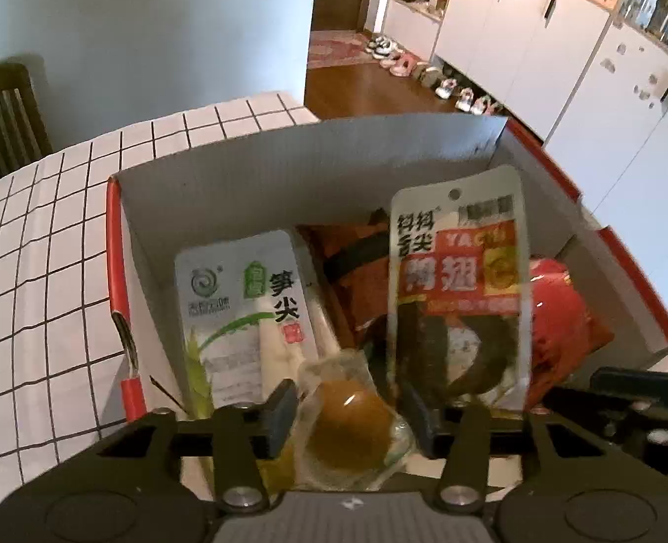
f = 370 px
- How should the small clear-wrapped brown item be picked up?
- Grip it gently around its sides so the soft-looking contents aren't squashed.
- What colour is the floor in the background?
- The floor is brown.
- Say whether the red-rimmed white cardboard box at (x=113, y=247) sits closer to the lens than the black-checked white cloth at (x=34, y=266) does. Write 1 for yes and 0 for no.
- 1
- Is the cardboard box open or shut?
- Open at the top
